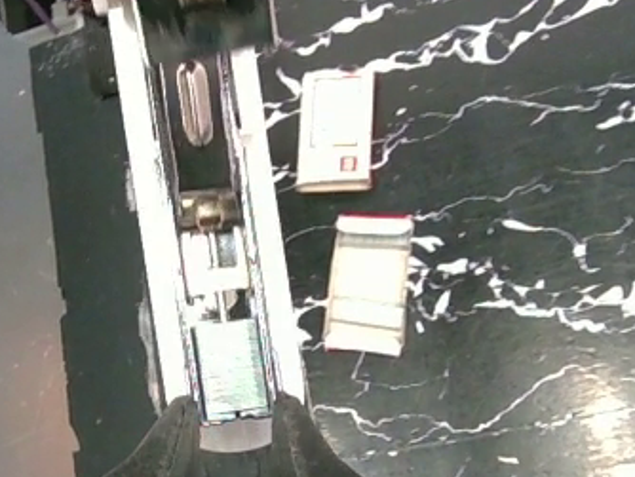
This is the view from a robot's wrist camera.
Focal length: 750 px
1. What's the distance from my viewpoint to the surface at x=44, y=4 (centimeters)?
50 centimeters.
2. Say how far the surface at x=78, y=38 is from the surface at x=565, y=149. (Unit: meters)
0.31 meters.
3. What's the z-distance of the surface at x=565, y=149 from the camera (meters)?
0.40 meters.
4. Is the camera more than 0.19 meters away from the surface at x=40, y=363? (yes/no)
Yes.
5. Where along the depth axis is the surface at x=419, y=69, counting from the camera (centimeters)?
43 centimeters.
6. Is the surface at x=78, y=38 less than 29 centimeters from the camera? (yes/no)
No.
